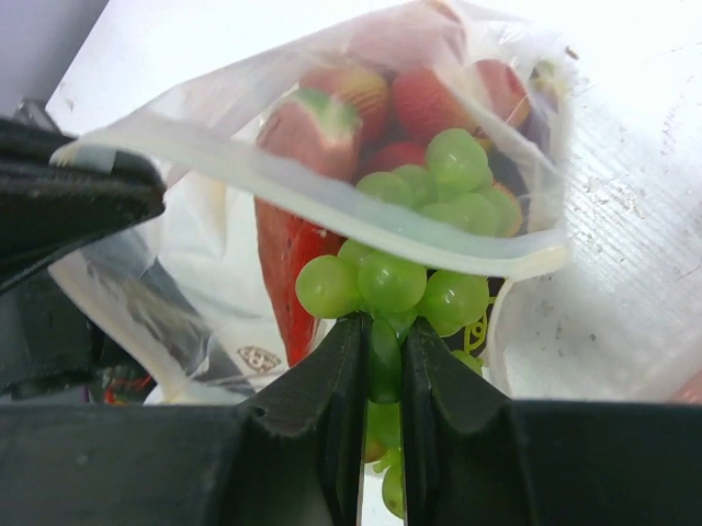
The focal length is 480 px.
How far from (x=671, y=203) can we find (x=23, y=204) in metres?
0.311

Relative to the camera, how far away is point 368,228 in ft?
0.387

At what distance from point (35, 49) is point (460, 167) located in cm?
53.8

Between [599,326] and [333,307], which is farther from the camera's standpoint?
[599,326]

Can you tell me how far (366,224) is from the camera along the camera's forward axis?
118 mm

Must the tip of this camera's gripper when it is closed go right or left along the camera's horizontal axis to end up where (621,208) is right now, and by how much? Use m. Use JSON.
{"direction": "right", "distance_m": 0.158}

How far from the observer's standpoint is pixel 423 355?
10.1 centimetres

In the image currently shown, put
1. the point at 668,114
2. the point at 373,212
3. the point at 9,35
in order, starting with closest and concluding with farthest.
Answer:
the point at 373,212 → the point at 668,114 → the point at 9,35

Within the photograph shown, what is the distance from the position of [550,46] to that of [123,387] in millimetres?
447

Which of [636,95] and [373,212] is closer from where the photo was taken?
[373,212]

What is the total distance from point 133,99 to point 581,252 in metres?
0.427

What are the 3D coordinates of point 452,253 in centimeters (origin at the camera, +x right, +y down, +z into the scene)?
(2.4, -0.2, 11.2)

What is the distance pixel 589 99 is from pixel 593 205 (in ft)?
0.226

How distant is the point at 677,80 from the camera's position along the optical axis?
0.269 m

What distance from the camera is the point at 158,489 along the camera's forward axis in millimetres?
31

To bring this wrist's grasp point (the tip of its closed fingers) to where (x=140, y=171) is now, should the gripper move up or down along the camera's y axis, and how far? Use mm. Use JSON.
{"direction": "up", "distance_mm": 43}

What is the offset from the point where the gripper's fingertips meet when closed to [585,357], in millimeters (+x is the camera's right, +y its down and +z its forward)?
(139, 43, 142)

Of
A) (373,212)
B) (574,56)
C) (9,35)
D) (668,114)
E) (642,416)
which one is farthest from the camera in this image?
(9,35)

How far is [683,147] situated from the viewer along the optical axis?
0.267 m

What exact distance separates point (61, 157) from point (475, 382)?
111 millimetres

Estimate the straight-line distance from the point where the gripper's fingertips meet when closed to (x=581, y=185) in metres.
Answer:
0.211

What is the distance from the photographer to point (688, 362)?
0.265 metres

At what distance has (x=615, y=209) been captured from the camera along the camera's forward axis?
0.284 m

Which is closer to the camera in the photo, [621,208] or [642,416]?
[642,416]

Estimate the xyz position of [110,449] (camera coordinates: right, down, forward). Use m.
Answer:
(-0.016, 0.012, 0.032)

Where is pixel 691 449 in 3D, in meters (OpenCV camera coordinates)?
(0.023, 0.012, 0.029)

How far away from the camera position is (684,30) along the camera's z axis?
10.54 inches
